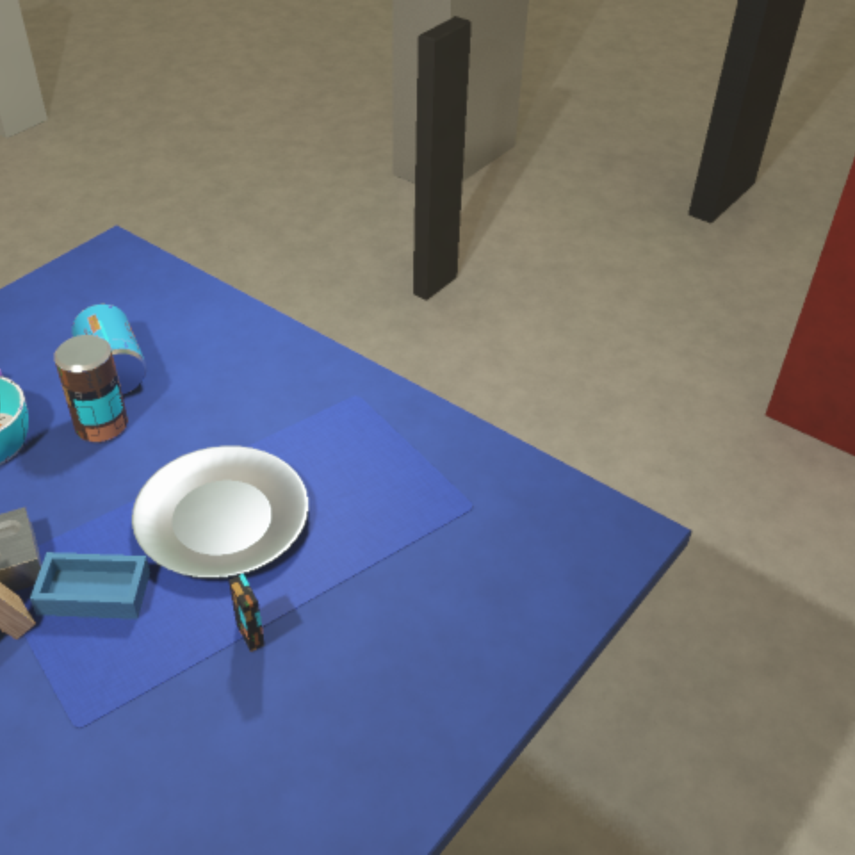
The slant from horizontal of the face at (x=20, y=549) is 0°.
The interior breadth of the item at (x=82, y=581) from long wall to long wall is 46mm.
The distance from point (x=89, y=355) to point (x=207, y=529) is 248mm.
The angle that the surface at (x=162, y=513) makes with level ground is 21°.
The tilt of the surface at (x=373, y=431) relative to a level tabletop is 0°.
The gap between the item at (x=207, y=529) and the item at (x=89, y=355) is 97mm.
